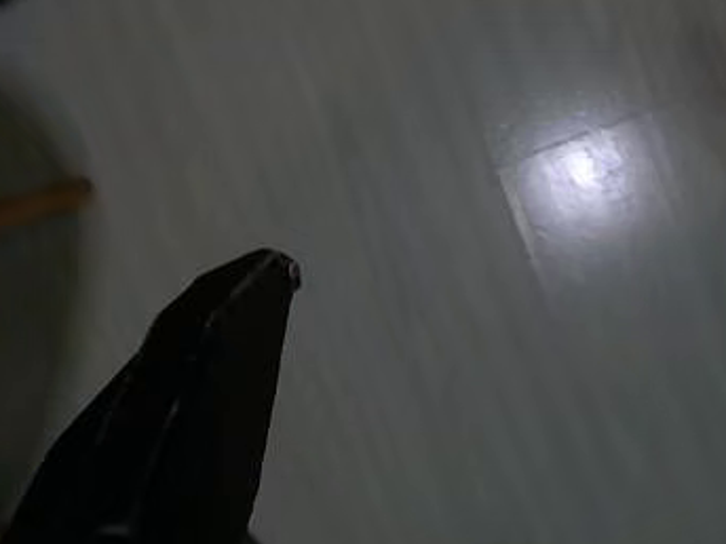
proximity winner the point at column 313, row 243 vs the point at column 617, row 32: The point at column 617, row 32.
depth of the point at column 596, row 496: 613 millimeters.
the point at column 100, row 203 camera range: 704 millimeters.
the point at column 433, row 395 camera depth: 644 millimeters.
the point at column 596, row 496 → the point at column 402, row 34 length: 356 millimeters.
lens-to-point at column 402, row 34 distance: 600 millimeters.
the point at column 380, row 494 z distance from camera: 665 millimeters.
